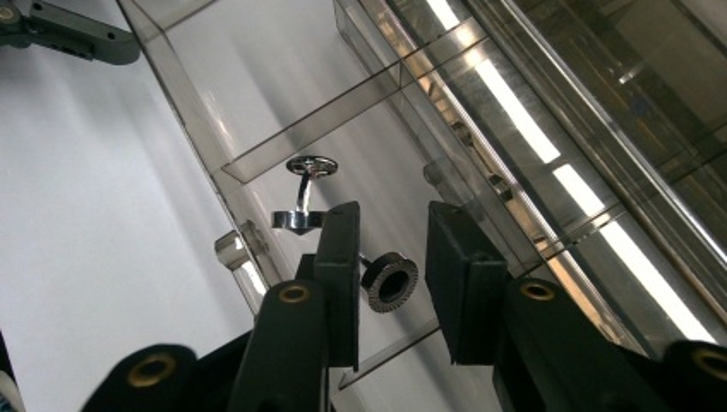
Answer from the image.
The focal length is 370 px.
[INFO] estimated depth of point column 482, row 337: 75 mm
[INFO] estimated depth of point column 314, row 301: 66 mm
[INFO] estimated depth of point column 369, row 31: 183 mm
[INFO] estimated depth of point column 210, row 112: 209 mm
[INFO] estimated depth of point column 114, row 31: 173 mm
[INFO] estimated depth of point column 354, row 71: 212 mm
